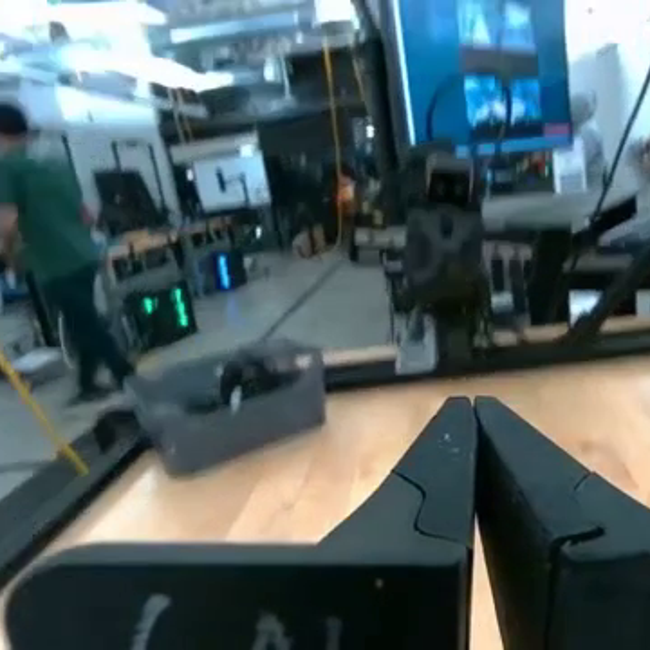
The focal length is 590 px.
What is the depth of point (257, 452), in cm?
61.2
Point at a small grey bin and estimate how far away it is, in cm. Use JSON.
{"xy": [197, 441], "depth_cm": 57.4}
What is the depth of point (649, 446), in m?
0.51
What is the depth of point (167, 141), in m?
5.46
